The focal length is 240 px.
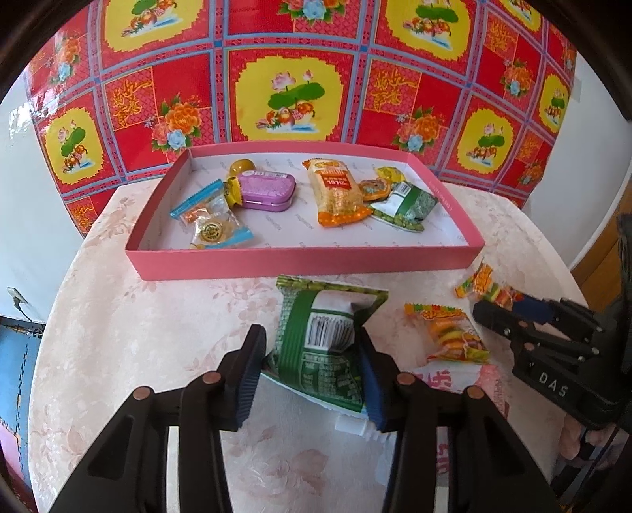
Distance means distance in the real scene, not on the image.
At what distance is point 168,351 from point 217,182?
5.28 inches

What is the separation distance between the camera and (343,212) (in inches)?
7.88

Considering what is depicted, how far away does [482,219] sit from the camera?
245 millimetres

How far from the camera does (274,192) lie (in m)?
0.20

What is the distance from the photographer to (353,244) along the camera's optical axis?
0.19m

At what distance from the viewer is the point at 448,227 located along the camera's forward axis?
0.684 feet

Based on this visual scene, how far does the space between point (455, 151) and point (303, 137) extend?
0.22 m

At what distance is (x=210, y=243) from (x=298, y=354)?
108 millimetres

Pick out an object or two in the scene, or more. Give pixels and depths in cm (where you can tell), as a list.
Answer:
- purple tin (266, 191): 19.6 cm
- green snack packet (316, 347): 8.9 cm
- pink tray (300, 260): 15.0 cm
- orange packet (336, 193): 20.1 cm
- red patterned cloth (292, 59)

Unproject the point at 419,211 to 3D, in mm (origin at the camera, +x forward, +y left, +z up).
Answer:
(194, -101, 51)

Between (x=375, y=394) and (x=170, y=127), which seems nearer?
(x=375, y=394)

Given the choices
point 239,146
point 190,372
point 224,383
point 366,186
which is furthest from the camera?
point 239,146

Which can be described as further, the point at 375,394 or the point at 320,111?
the point at 320,111

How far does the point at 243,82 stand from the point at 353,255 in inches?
8.13

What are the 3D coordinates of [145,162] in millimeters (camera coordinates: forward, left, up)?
(228, 198, 131)

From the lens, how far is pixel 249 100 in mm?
202

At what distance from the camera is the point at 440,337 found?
0.12m

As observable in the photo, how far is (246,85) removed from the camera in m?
0.19
